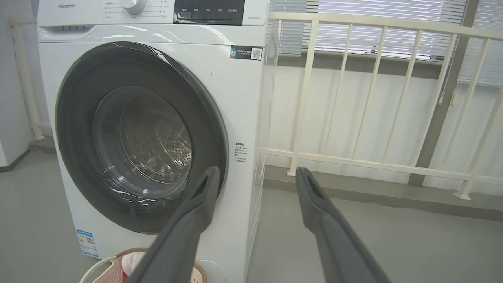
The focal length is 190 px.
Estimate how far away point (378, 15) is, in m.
1.117
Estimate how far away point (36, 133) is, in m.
1.772
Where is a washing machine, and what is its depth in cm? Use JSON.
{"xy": [158, 66], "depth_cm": 41.0}
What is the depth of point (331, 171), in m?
1.569
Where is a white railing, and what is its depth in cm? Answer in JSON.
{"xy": [350, 20], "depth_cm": 103.9}
